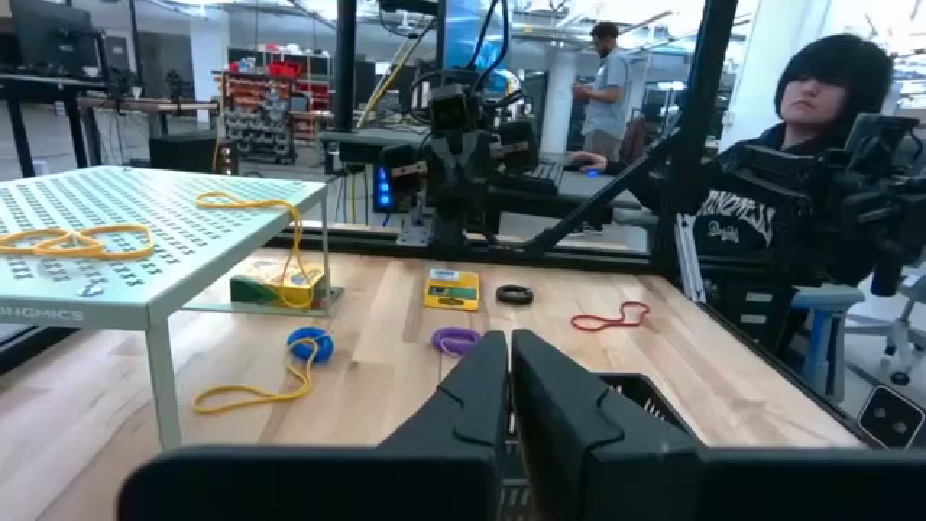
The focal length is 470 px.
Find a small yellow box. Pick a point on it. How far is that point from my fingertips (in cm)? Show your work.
Where the fingertips would meet: at (510, 347), depth ≈ 11.0 cm
Small yellow box: at (452, 288), depth ≈ 64.2 cm
Forward = object depth − fingertip depth = 64.2 − 11.0 = 53.2 cm
Right of the fingertips ≈ -3.1 cm
Down from the fingertips ≈ 1.3 cm
Distance = √(forward² + right² + down²) = √(53.2² + (-3.1)² + 1.3²) = 53.3 cm
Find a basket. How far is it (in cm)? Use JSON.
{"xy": [634, 385], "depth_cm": 36.8}
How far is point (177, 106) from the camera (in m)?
4.029
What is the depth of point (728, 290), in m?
0.806
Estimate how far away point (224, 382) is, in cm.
40.6
